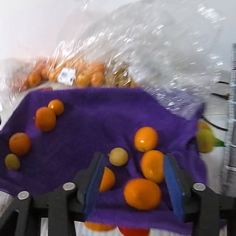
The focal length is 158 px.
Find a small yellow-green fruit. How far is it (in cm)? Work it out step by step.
Pixel: (118, 157)
Opposite edges: (108, 156), (128, 156)
Span in pixels = 128 − 108 = 20 px
Physical span ≈ 2.6 cm
Depth = focal length × physical span ÷ span in pixels = 158 × 2.6 ÷ 20 = 20.5 cm
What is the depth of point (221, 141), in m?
0.23
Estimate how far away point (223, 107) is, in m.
0.28
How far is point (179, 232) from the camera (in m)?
0.13
